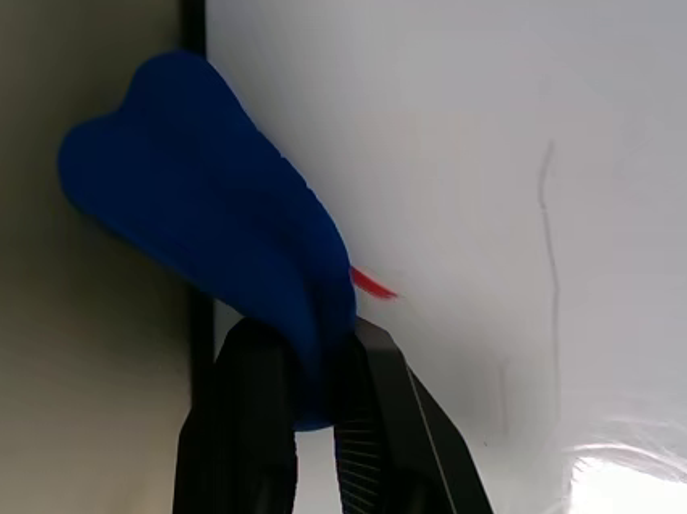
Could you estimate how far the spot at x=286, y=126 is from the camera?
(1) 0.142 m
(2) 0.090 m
1
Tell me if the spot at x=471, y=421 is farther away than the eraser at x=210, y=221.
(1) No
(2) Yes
2
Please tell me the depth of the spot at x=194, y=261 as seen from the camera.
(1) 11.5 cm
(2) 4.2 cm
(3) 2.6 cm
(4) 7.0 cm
1
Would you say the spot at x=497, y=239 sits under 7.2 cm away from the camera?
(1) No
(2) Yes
1
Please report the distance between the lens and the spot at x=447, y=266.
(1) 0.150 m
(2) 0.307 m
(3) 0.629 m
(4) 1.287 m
1
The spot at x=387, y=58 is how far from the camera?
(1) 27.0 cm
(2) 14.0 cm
2
